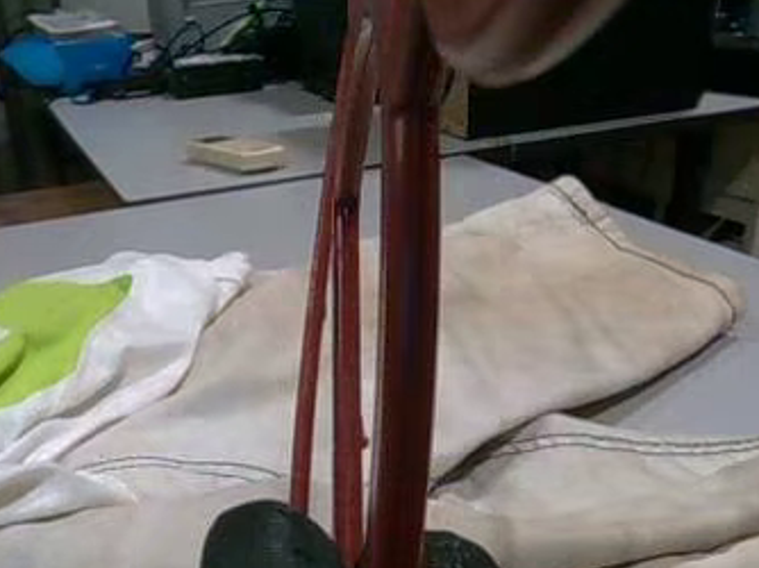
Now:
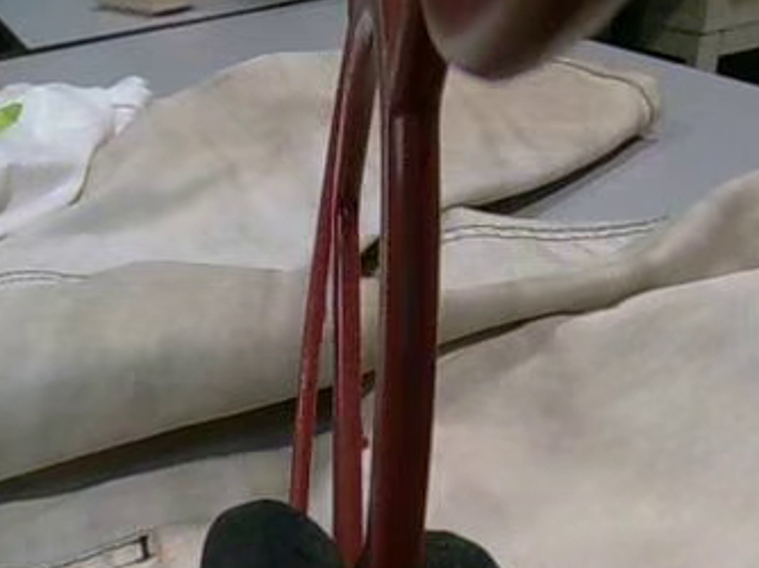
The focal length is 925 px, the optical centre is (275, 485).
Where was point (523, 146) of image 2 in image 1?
[612, 346]
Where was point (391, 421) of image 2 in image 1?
on the gripper
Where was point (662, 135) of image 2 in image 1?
[743, 333]
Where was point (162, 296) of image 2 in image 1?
hidden
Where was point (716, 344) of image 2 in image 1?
out of view
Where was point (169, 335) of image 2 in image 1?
hidden
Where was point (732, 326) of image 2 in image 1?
out of view
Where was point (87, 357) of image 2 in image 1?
out of view
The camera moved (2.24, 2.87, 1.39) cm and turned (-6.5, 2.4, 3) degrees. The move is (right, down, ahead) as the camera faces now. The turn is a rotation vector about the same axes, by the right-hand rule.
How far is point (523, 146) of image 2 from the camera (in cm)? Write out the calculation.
Same point in image 1: (612, 346)
Lens distortion: small
Corrected for the turn = (612, 346) rotated by (6.5, -2.4, -3) degrees = (566, 222)
Shift in y = 222 − 146 = 76 px
Pixels from centre = 222 − 485 = -263 px
Depth = (focal length × move down − pixels from centre × move ahead) ÷ shift = (925 × 2.87 − (-263) × 1.39) ÷ 76 = (2654.75 − (-365.57)) ÷ 76 = 3020.32 ÷ 76 = 39.7 cm
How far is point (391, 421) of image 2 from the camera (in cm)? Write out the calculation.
Same point in image 1: it moves with the camera, so can't triangulate
Estimated depth ≈ 6.8 cm
